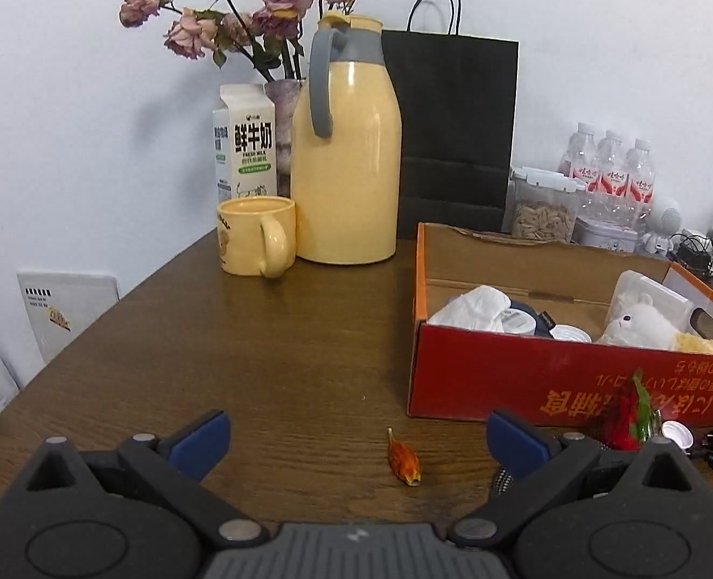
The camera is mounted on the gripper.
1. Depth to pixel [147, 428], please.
approximately 8.9in
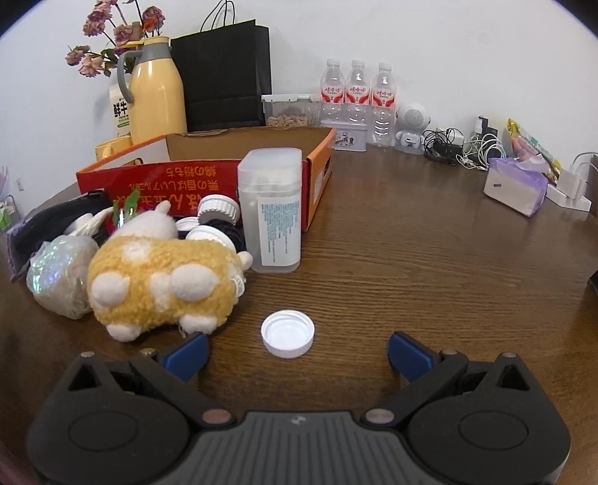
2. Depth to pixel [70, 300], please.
approximately 5.7in
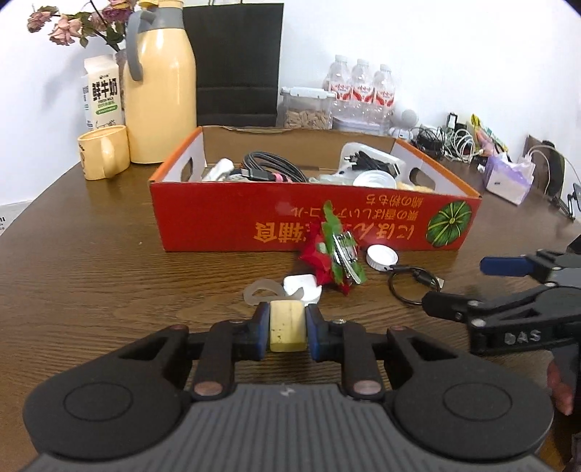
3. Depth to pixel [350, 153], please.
approximately 13.4in
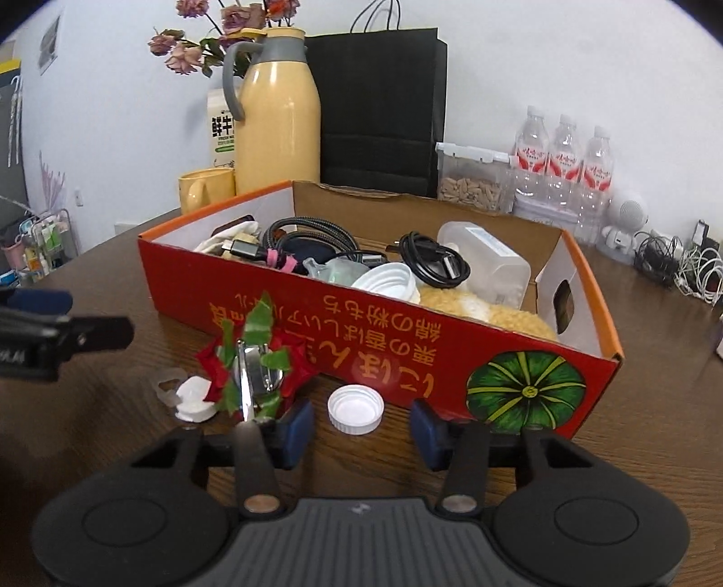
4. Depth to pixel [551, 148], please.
approximately 17.7in
